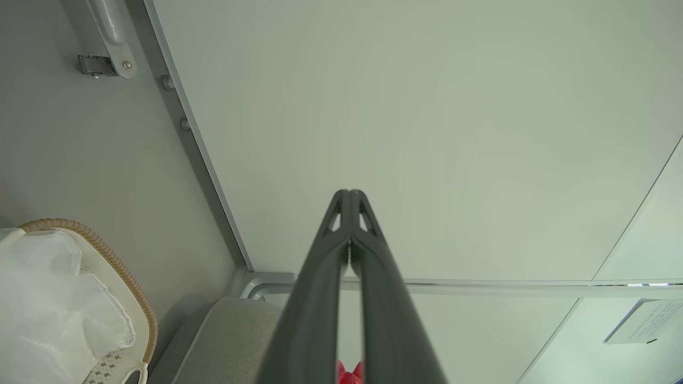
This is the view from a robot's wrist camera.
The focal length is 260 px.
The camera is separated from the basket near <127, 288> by 0.380 m.
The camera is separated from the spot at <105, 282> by 0.362 m.
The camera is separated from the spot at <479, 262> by 0.778 m.
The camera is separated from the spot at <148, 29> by 0.577 m.
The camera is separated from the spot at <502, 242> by 0.719 m.
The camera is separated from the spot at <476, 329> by 0.921 m.
